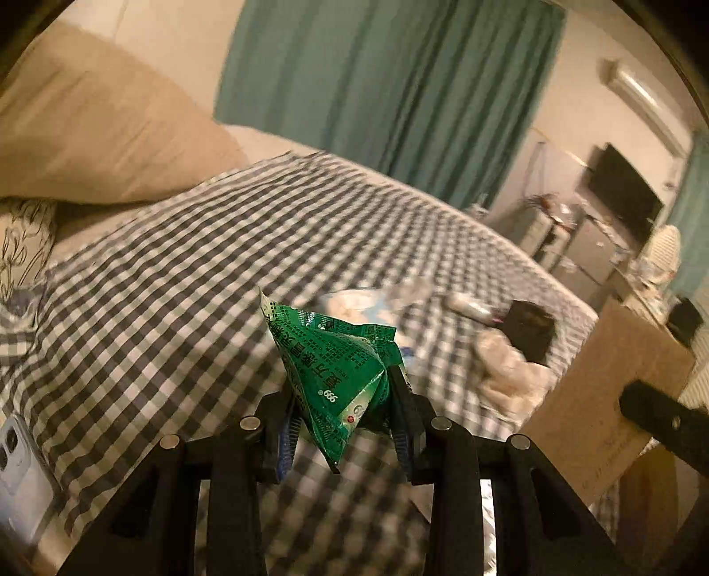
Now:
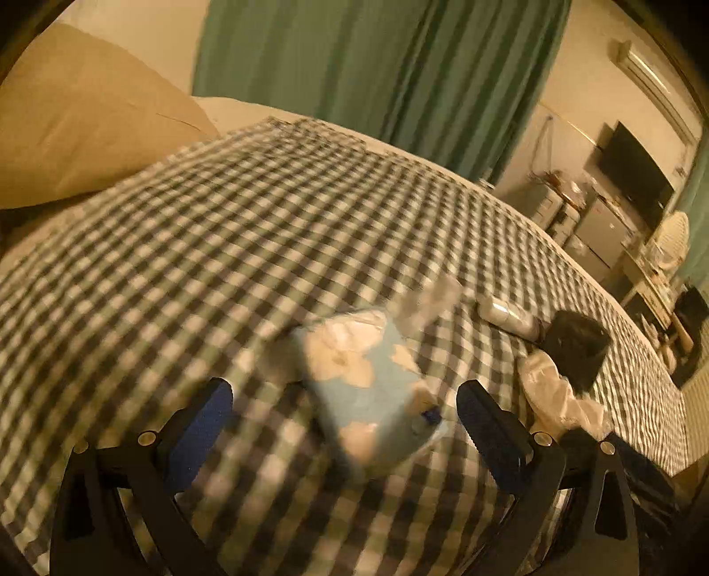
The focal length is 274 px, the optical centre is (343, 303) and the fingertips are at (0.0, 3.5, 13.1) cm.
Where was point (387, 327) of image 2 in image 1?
[378, 301]
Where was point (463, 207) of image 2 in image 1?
[442, 228]
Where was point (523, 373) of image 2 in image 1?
[477, 342]
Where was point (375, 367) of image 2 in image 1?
[369, 320]
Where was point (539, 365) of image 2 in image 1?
[491, 336]
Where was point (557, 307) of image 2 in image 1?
[514, 301]
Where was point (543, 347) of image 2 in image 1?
[499, 327]
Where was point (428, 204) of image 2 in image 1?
[413, 227]
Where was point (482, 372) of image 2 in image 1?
[446, 340]
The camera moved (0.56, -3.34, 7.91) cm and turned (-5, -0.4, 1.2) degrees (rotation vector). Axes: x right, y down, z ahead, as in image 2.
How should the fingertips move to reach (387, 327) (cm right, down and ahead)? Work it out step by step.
Same point in image 1: (378, 301)
Lens distortion: small
With the camera's turn undone = (378, 301) rotated by (5, 0.4, -1.2) degrees = (380, 276)
Parallax in y = 276 − 327 = -51 px
Pixels from centre = 276 − 303 = -27 px
Depth = (focal length × move down − pixels from centre × move ahead) ÷ parallax = (274 × (-3.34) − (-27) × 7.91) ÷ (-51) = (-915.16 − (-213.57)) ÷ (-51) = -701.59 ÷ (-51) = 13.8 cm
Right of the camera = (x − centre x) × depth ÷ focal length = (387 − 343) × 13.8 ÷ 274 = 2.2 cm
Down from the camera = (y − centre y) × depth ÷ focal length = (327 − 303) × 13.8 ÷ 274 = 1.2 cm
Offset = (right, down, depth) − fingertips = (2.2, 1.2, 13.8) − (0.0, 3.5, 13.1) = (2.2, -2.3, 0.7) cm
Between the fingers? no
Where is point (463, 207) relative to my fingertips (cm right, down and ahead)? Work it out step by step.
Same point in image 1: (442, 228)
Lens distortion: too large to triangulate
Depth by eye ≈ 28.8 cm
Right of the camera ≈ 14.2 cm
Down from the camera ≈ -11.4 cm
Offset = (right, down, depth) − fingertips = (14.2, -11.4, 28.8) − (0.0, 3.5, 13.1) = (14.2, -14.9, 15.7) cm
Between the fingers? no
